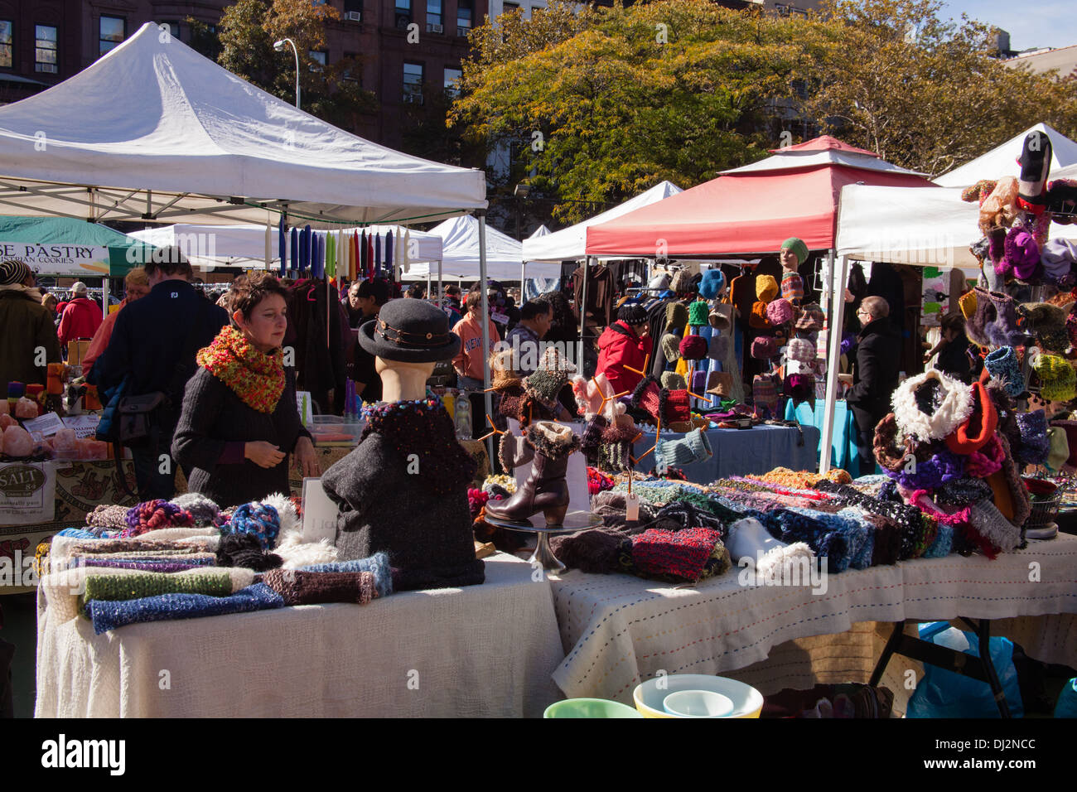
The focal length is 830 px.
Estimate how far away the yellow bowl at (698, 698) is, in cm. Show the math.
Opposite edges: (632, 695), (762, 696)
Actual size ≈ 32.1 cm
Size in pixels = √((762 − 632)² + (696 − 695)²) = 130 px
Depth = focal length × actual size ÷ size in pixels = 830 × 32.1 ÷ 130 = 204.9 cm
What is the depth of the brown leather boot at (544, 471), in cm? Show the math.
Opposite edges: (548, 420), (518, 523)
Actual size ≈ 30.8 cm
Size in pixels = √((548 − 518)² + (523 − 420)²) = 107 px
Depth = focal length × actual size ÷ size in pixels = 830 × 30.8 ÷ 107 = 238.9 cm
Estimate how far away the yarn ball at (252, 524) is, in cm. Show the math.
Opposite edges: (232, 512), (278, 534)
Actual size ≈ 15.2 cm
Size in pixels = √((278 − 232)² + (534 − 512)²) = 51 px
Depth = focal length × actual size ÷ size in pixels = 830 × 15.2 ÷ 51 = 247.4 cm
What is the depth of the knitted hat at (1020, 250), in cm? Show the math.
Opposite edges: (1023, 226), (1008, 273)
Actual size ≈ 18.3 cm
Size in pixels = √((1023 − 1008)² + (273 − 226)²) = 49 px
Depth = focal length × actual size ÷ size in pixels = 830 × 18.3 ÷ 49 = 310.0 cm
